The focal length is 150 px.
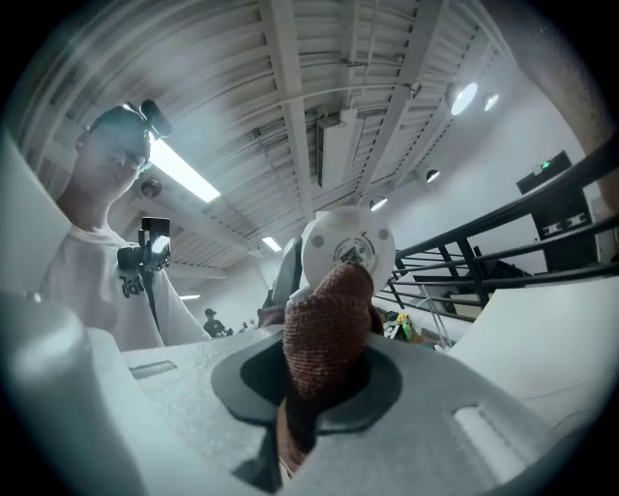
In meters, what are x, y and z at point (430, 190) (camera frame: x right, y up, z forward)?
(5.104, 2.572, 4.965)

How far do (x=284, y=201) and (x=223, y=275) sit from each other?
3.446 metres

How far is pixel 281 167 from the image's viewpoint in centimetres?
220.8

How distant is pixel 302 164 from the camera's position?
1.958m

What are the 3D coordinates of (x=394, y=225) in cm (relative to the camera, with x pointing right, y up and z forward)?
(292.1, 89.5, 472.6)

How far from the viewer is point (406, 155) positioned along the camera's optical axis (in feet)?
12.298

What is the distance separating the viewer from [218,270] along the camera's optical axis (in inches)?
173.96

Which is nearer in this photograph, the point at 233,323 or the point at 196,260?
the point at 196,260

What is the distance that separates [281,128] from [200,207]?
5.638 feet

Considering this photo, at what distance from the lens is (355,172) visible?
3481mm

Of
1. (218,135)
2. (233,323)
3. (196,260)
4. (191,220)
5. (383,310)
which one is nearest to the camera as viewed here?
(218,135)

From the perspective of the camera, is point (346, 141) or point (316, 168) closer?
point (346, 141)

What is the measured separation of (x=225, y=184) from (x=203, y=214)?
667mm

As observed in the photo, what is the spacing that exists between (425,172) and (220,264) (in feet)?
27.623

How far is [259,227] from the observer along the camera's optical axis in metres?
3.633

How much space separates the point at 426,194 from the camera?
4.951 meters

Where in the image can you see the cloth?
(324, 329)

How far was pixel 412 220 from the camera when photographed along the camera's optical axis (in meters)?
4.732
